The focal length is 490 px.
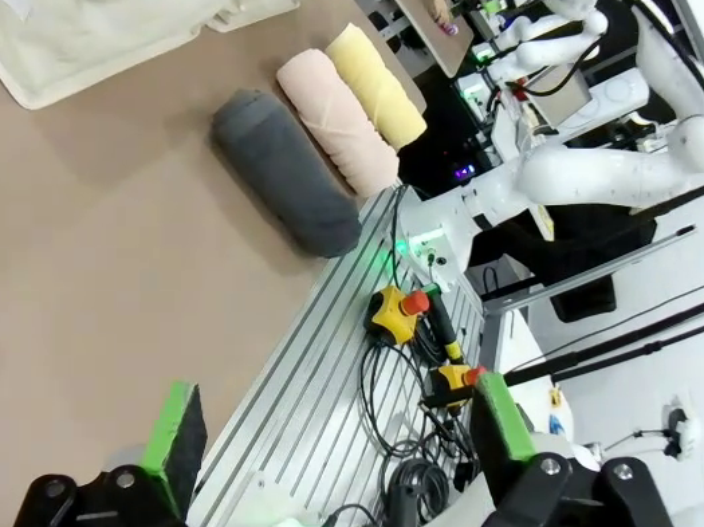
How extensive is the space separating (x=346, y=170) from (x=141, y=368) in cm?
40.5

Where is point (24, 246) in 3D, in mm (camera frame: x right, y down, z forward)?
(-238, -12, 299)

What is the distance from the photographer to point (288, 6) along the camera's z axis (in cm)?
70.8

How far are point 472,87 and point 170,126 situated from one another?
1.75 meters

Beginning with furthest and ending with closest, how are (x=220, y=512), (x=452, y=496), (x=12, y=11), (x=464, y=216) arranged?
(x=464, y=216)
(x=452, y=496)
(x=220, y=512)
(x=12, y=11)

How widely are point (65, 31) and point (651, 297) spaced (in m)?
3.15

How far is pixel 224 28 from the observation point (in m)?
0.57

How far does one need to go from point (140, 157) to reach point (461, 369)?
2.438ft

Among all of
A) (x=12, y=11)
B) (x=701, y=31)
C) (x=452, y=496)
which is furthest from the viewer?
(x=701, y=31)

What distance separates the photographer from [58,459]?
0.871ft

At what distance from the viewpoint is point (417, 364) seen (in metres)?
0.92

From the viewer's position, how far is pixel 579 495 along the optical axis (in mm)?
91

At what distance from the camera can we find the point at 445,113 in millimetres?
1945

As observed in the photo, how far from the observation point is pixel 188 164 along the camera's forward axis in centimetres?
45.8

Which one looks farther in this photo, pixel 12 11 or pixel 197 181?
pixel 197 181

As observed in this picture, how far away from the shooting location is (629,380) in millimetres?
2341

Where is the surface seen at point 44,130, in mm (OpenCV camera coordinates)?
(-254, -110, 337)

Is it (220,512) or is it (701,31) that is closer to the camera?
(220,512)

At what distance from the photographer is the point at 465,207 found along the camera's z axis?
3.212ft

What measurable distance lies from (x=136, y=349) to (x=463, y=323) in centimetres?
89.9

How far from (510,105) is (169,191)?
2332 millimetres

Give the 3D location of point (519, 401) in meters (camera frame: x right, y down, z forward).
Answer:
(0.419, 0.344, 1.134)
